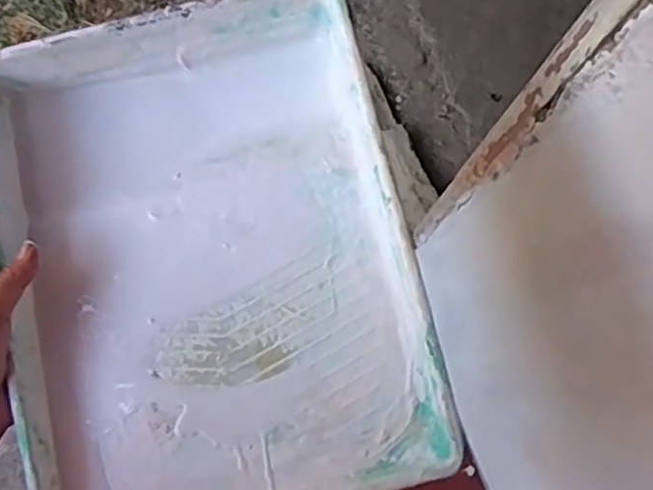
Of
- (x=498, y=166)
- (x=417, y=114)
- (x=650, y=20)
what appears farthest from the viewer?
(x=417, y=114)

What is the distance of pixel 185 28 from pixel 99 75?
0.276 ft

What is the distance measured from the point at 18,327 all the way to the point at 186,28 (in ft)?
0.801

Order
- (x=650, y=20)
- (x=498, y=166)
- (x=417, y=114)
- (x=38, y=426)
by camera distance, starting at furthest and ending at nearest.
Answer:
1. (x=417, y=114)
2. (x=498, y=166)
3. (x=650, y=20)
4. (x=38, y=426)

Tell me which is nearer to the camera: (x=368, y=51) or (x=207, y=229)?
(x=207, y=229)

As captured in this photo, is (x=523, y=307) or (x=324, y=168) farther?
(x=523, y=307)

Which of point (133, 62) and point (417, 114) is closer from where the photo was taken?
point (133, 62)

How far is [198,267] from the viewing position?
0.483 m

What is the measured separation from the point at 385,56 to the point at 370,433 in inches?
39.44

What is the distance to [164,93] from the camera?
1.752 feet

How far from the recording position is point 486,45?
1.392 m

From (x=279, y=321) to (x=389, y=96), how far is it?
2.944ft

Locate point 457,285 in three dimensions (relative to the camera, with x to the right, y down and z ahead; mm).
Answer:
(204, 64, 1034)

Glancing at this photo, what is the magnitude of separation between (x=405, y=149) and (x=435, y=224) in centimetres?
21.5

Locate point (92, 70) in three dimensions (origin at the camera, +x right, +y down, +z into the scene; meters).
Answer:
(-0.180, -0.134, 0.508)

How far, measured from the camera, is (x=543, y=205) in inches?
28.57

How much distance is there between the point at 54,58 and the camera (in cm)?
48.5

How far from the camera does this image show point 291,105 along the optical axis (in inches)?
20.99

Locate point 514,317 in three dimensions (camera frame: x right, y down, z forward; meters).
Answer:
(0.253, 0.097, 0.899)

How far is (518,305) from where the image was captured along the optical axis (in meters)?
0.879

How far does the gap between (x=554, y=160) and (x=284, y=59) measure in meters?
0.307

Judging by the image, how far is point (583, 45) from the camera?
0.591 m

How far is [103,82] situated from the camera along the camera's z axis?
52.4cm
